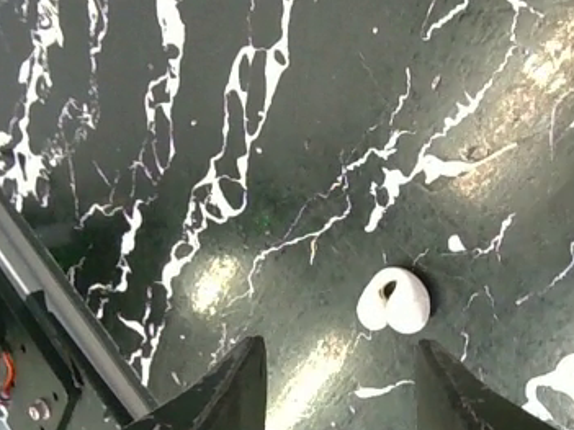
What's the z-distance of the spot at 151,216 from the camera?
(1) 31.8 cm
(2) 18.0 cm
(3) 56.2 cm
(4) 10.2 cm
(1) 31.8 cm
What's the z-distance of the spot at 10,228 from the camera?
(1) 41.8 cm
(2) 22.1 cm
(1) 41.8 cm
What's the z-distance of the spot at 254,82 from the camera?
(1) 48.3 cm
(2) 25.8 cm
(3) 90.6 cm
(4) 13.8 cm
(2) 25.8 cm
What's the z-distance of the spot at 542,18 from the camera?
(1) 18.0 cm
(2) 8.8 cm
(1) 18.0 cm
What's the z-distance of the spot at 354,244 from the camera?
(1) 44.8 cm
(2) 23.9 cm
(2) 23.9 cm
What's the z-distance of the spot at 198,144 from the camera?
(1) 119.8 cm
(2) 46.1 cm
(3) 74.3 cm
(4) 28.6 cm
(4) 28.6 cm
